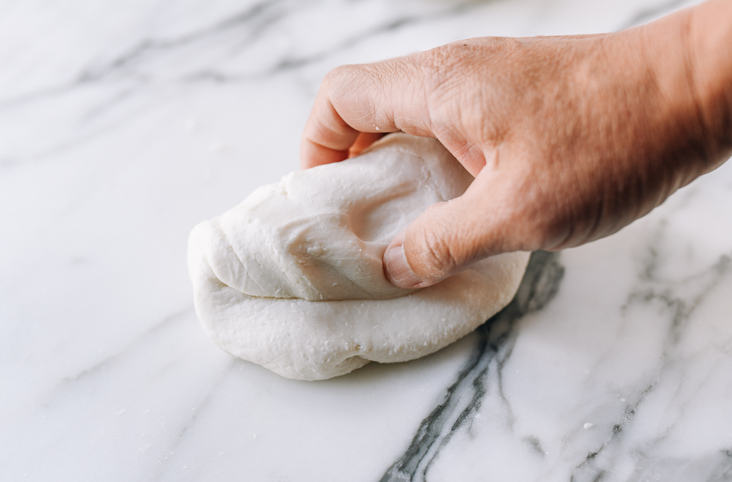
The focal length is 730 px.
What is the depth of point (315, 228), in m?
0.265
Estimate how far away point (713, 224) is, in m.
0.323
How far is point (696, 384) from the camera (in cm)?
28.5
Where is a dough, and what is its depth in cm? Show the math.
Location: (334, 271)
Endpoints: (194, 295), (527, 253)
Span in pixels = √((527 − 194)² + (295 − 253)²) = 336 px
True span ≈ 12.8 cm
Depth = focal length × true span ÷ span in pixels = 730 × 12.8 ÷ 336 = 27.8 cm
